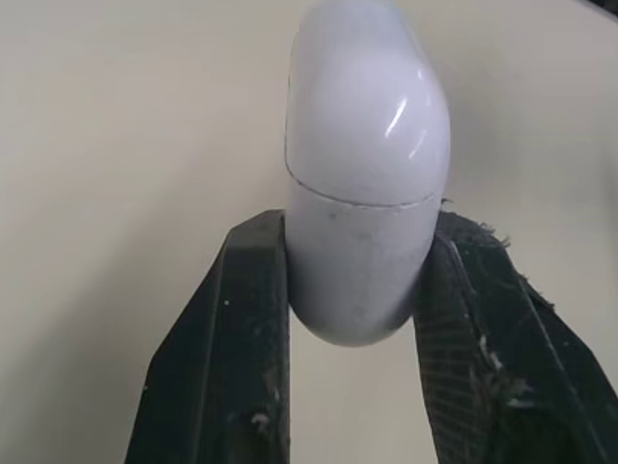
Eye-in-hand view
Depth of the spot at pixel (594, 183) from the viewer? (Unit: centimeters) 33.0 centimeters
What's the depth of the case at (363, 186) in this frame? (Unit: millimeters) 71 millimeters
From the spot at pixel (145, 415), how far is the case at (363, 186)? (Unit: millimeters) 34 millimeters
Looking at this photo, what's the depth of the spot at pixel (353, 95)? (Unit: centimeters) 6.9 centimeters
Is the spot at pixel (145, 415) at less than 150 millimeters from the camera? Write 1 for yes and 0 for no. 1
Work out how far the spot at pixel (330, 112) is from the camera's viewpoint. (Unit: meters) 0.070 meters
